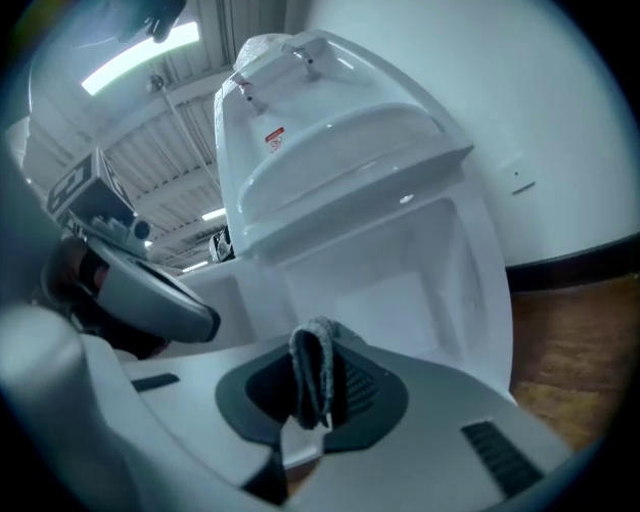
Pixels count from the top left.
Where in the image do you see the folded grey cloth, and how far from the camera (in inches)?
column 311, row 368, 3.4 inches

